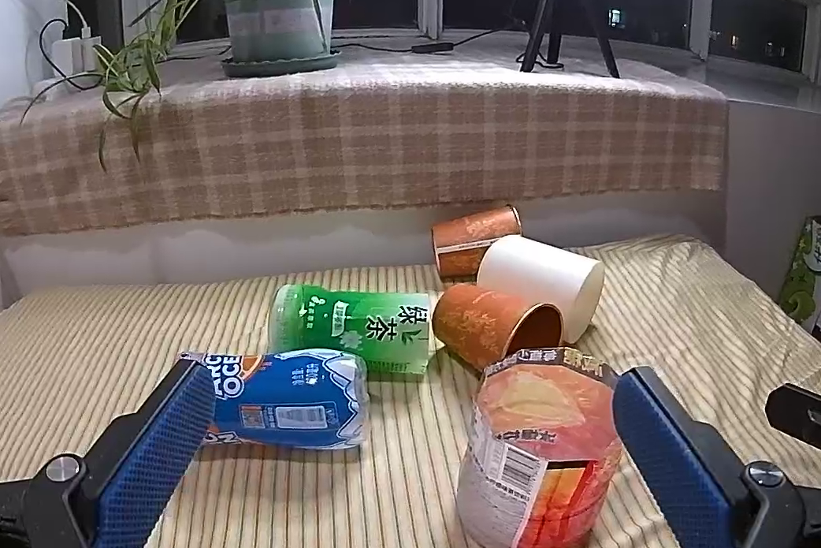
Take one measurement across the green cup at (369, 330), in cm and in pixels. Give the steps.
Actual span ≈ 11.6 cm
Edges: (269, 323), (428, 335)
Apparent span = √((428 - 269)² + (335 - 323)²) = 159 px
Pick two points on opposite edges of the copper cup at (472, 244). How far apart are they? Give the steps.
Actual span ≈ 8.6 cm
Edges: (435, 255), (520, 232)
Apparent span = √((520 - 435)² + (255 - 232)²) = 88 px
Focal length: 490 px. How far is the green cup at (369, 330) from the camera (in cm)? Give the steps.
Depth = focal length × actual span / apparent span = 490 × 11.6 / 159 = 35.7 cm
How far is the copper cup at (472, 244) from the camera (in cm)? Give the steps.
Depth = focal length × actual span / apparent span = 490 × 8.6 / 88 = 47.9 cm
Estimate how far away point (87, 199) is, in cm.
44.4
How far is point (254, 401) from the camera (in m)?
0.268
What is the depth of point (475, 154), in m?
0.502
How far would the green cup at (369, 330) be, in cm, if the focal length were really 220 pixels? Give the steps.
Depth = focal length × actual span / apparent span = 220 × 11.6 / 159 = 16.1 cm
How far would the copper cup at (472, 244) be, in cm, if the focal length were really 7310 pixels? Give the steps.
Depth = focal length × actual span / apparent span = 7310 × 8.6 / 88 = 714.4 cm
